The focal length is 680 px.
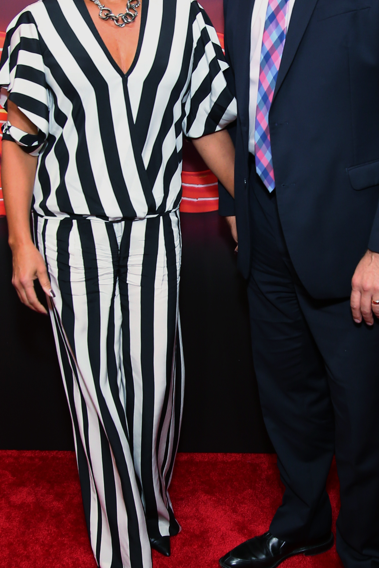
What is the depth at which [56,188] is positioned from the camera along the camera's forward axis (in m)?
1.67

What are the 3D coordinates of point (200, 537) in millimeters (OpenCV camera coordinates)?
(34, 728, 2063)

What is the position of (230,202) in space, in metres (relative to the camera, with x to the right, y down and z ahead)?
(0.11, -0.23, 1.89)

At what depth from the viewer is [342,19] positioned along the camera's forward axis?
4.51ft

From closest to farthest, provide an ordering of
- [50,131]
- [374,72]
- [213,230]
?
[374,72] → [50,131] → [213,230]

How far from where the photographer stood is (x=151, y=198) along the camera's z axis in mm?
1690

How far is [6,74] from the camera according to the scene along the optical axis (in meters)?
1.63

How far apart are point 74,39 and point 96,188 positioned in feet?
1.15

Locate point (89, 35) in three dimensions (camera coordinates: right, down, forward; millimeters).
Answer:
(-235, -586, 1573)

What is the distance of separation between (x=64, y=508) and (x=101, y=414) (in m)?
0.57

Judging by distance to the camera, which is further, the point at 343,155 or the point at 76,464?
the point at 76,464

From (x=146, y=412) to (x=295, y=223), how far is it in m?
0.69

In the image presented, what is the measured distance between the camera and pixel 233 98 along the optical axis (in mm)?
1715

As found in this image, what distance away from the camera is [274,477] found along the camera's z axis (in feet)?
7.56

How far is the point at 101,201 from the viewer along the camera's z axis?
1655 millimetres

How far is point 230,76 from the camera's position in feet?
5.65

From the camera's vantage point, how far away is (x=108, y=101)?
1.59 metres

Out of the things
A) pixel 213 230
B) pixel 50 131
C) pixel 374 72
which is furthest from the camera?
pixel 213 230

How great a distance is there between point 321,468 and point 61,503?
2.78ft

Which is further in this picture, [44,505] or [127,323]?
[44,505]

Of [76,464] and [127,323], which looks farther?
[76,464]

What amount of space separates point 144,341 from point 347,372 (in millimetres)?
532

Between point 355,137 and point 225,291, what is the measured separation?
0.91m
